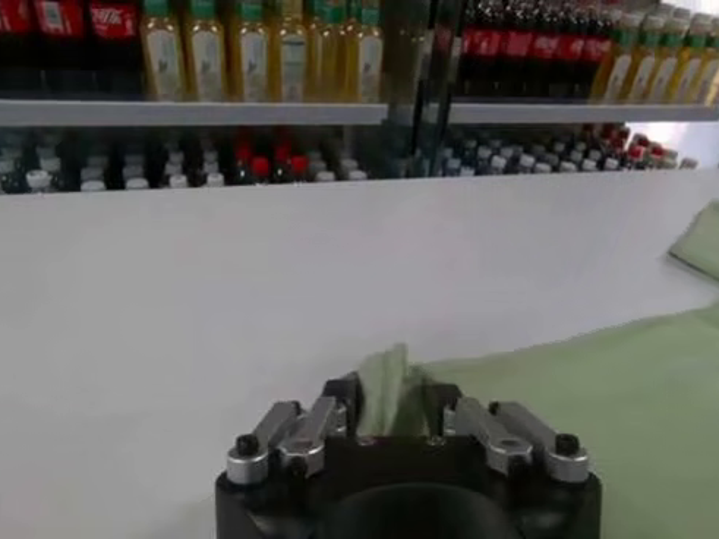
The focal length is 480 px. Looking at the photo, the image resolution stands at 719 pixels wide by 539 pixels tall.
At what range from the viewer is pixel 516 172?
1.171m

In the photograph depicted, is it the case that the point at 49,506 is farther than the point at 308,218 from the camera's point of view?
No

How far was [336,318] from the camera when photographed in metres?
0.275

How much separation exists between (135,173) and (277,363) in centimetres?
82.2

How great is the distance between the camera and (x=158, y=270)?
29.6cm

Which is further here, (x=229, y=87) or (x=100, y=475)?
(x=229, y=87)

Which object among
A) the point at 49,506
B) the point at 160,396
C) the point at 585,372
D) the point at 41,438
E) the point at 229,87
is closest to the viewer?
the point at 49,506

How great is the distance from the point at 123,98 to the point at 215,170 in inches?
8.36

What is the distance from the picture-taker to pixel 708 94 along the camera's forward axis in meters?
1.242

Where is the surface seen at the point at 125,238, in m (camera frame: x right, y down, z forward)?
(-0.155, -0.021, 0.320)

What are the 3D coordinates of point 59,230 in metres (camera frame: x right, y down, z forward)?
(-0.199, -0.026, 0.319)

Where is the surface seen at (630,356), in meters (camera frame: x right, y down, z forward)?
(0.153, 0.049, 0.269)

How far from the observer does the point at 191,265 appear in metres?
0.302

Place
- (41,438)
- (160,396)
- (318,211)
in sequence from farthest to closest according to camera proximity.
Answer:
(318,211) > (160,396) > (41,438)

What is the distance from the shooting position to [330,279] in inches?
12.09

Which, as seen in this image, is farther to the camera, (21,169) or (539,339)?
(21,169)

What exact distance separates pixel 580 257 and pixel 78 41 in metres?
0.795

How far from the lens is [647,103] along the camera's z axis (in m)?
1.191

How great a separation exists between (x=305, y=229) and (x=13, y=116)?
0.672m

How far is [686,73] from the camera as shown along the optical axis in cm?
118.4

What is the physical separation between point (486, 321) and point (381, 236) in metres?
0.108

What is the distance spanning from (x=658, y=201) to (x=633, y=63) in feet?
2.760

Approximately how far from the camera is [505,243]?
1.208 ft
